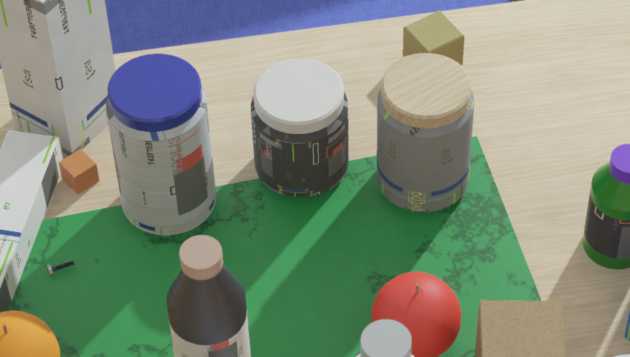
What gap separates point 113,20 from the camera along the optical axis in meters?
2.99

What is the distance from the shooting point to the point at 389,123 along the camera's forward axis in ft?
4.71

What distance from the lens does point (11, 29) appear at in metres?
1.47

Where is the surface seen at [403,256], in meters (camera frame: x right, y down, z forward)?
(0.073, 0.065, 1.476)

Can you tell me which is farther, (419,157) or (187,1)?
(187,1)

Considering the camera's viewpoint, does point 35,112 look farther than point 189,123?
Yes

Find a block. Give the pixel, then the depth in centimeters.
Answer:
[434, 37], 158.6 centimeters

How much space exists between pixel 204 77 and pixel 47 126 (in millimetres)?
156

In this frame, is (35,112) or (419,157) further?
(35,112)

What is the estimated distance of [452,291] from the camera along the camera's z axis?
139.2cm

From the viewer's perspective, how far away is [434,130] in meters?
1.43

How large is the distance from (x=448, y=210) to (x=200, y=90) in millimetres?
246

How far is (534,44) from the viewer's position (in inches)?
64.26

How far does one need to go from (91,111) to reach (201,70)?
0.12 meters

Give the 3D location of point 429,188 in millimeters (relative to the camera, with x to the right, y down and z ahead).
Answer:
(95, 8, 1474)

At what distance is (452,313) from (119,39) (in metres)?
1.68

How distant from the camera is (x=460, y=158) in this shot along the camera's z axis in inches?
57.60

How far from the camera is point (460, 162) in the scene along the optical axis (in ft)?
4.82

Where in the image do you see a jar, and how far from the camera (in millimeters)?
(300,127), 1448 millimeters
